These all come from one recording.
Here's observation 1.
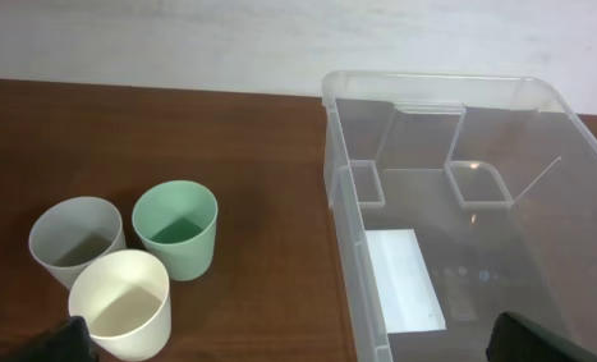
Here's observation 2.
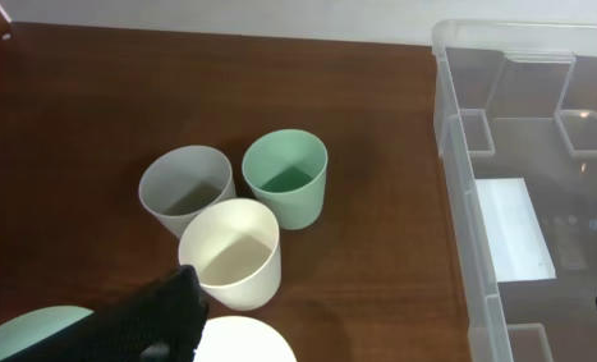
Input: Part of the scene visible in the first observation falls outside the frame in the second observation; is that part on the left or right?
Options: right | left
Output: right
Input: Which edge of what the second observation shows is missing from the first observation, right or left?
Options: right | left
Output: left
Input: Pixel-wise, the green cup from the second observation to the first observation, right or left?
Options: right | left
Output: left
